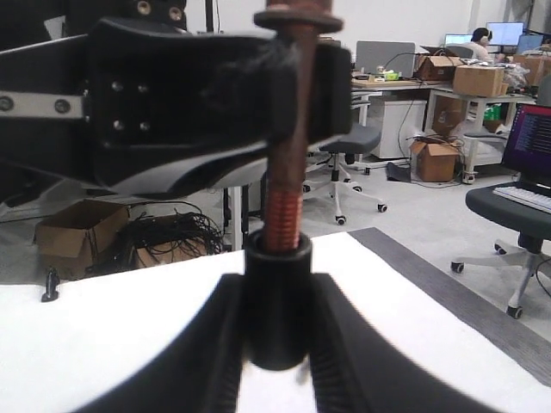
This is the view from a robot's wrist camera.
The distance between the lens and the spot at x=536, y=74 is 11.0 feet.
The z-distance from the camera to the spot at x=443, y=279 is 2.2 feet.
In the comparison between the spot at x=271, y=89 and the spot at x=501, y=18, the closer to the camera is the spot at x=271, y=89.
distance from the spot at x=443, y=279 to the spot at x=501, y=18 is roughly 16.9 feet
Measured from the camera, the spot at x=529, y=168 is 6.5 feet away.
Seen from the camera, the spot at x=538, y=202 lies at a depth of 5.9 feet.
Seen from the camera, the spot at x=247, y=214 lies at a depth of 7.4 feet.
